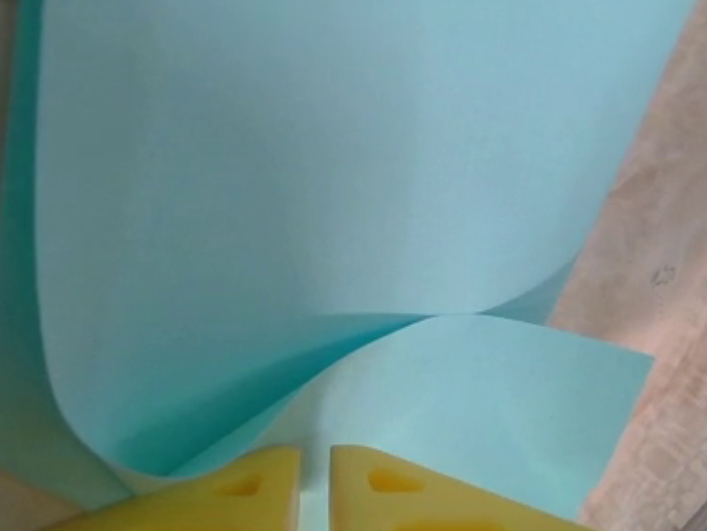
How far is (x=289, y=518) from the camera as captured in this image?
78 mm

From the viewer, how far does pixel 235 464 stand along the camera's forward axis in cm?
8.3

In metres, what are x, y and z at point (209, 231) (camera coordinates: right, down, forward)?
(-0.013, -0.003, 0.065)

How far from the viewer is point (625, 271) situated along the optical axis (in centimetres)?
15.9

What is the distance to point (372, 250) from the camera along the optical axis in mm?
85

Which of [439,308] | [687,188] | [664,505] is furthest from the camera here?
[664,505]

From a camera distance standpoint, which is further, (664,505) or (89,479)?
(664,505)

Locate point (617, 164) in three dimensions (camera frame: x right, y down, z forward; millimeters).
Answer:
(44, -17, 125)

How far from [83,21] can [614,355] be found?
0.120 m

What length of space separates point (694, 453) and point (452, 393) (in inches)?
11.25

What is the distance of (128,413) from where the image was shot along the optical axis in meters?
0.069

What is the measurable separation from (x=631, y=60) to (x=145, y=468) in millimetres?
88

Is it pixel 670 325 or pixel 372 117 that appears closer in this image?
pixel 372 117

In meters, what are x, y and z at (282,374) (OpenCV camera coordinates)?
(-0.008, 0.012, 0.083)

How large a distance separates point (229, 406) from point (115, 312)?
0.85 inches

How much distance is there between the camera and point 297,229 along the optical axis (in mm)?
74

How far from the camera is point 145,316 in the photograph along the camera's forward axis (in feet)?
0.211

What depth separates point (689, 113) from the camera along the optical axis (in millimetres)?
143

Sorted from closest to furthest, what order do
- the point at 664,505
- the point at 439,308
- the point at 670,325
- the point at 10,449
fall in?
the point at 10,449 < the point at 439,308 < the point at 670,325 < the point at 664,505

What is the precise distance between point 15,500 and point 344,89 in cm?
4.7

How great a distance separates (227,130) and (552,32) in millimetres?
49

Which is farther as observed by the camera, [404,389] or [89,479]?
[404,389]

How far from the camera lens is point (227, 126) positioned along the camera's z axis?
61 millimetres
